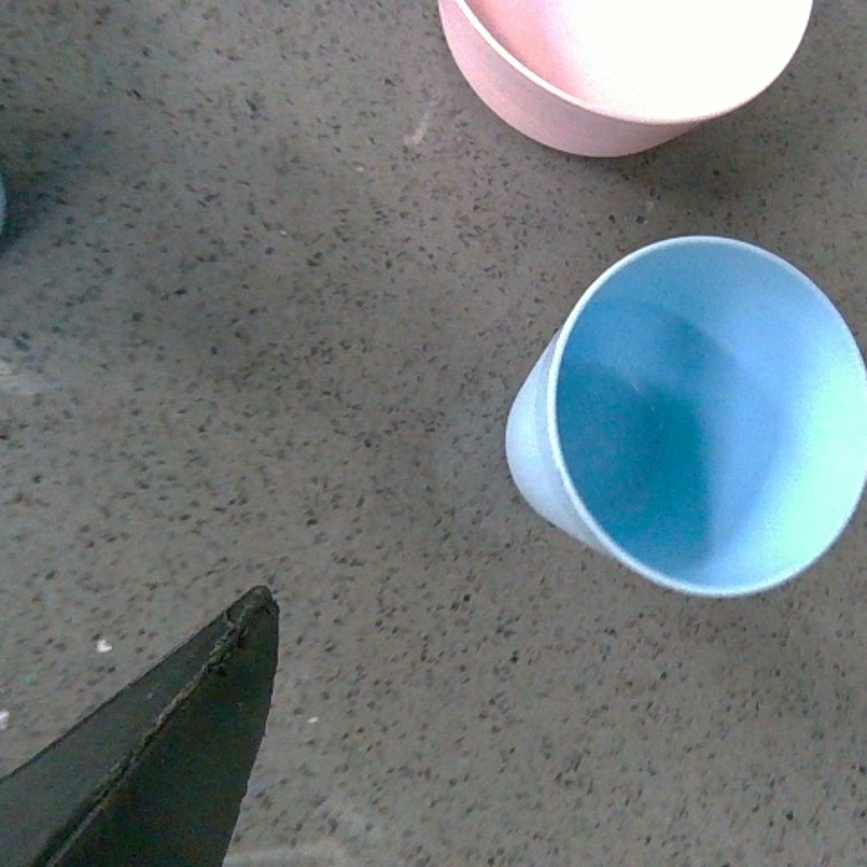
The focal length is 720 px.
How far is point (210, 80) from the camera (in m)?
0.214
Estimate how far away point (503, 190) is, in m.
0.235
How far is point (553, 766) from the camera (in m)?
0.217
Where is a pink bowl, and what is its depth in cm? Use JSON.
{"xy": [595, 76], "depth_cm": 24.3}
